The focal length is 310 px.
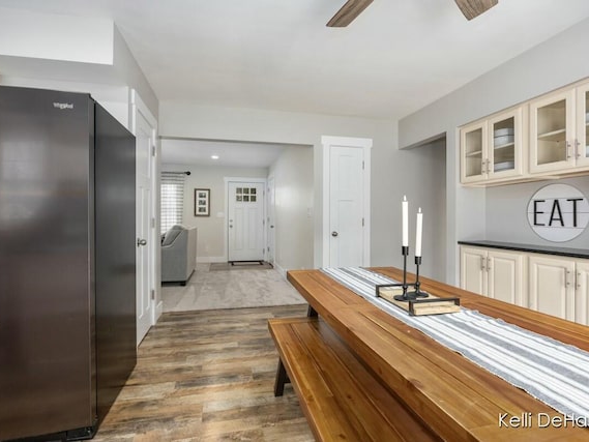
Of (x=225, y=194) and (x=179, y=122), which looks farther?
(x=225, y=194)

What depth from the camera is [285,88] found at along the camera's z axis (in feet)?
9.67

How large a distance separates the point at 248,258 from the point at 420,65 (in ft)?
19.3

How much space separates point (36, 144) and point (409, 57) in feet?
8.22

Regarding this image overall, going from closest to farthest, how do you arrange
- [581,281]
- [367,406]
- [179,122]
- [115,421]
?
[367,406] → [115,421] → [581,281] → [179,122]

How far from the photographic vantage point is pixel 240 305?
368cm

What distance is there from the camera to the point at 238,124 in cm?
346

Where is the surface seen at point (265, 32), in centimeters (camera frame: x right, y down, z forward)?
(-20, -127, 206)

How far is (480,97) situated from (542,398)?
2.86m

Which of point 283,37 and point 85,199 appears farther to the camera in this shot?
point 283,37

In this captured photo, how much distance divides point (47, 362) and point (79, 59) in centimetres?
173

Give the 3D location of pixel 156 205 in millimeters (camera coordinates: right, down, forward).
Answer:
(-1435, -162, 3160)

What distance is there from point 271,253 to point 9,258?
5.79 meters

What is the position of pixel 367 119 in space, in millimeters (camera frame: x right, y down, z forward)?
(932, -1291, 3895)

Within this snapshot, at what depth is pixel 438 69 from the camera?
2.63 meters

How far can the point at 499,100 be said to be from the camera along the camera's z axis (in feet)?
8.49

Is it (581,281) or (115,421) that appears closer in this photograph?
(115,421)

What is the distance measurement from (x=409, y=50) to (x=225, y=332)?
111 inches

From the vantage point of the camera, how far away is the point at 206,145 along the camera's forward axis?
209 inches

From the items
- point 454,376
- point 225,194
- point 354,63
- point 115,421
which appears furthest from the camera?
point 225,194

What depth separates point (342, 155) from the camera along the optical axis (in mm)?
3814

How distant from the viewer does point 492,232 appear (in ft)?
10.1

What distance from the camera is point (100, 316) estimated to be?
5.16 ft
